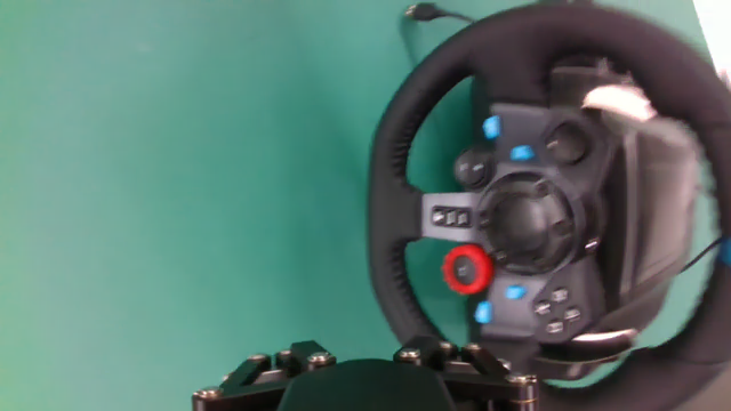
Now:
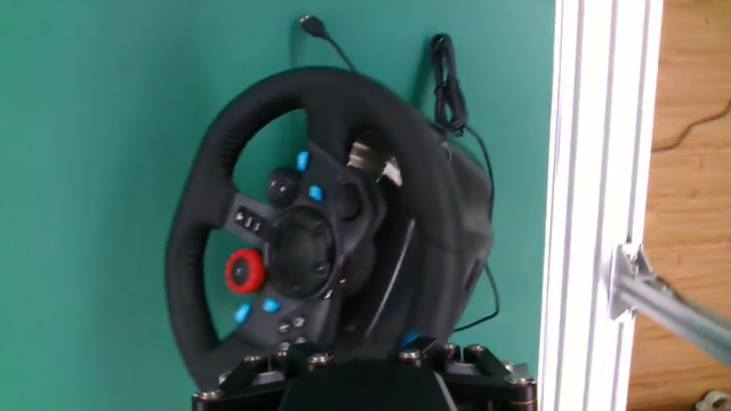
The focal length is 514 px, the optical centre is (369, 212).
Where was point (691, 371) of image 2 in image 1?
out of view
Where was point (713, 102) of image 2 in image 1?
out of view
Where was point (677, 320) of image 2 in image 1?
out of view
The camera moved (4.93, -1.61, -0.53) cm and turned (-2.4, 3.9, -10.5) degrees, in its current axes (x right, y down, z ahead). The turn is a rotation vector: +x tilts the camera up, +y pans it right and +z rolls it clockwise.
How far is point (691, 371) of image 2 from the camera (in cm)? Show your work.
Same point in image 1: out of view, so can't triangulate
Depth ≈ 203.2 cm
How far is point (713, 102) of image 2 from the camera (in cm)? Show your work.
Same point in image 1: out of view, so can't triangulate
Depth ≈ 180.7 cm
